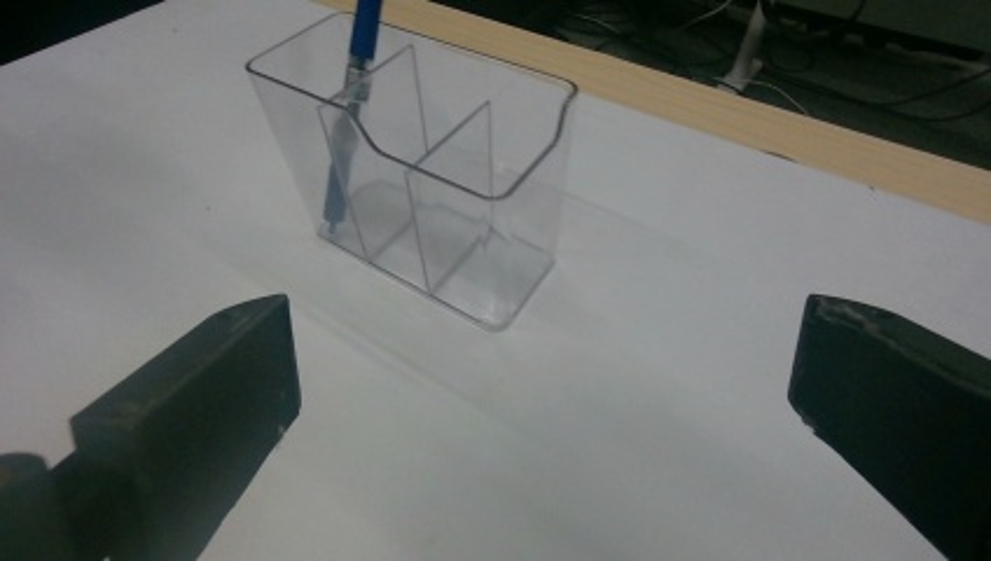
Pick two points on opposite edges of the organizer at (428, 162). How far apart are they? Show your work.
Actual size ~ 11.2 cm
Edges: (369, 263), (438, 43)
Size in pixels = sqrt((438 - 369)**2 + (263 - 43)**2) = 231 px
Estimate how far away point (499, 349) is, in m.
0.24
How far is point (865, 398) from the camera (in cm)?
7.1
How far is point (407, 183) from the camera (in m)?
0.19
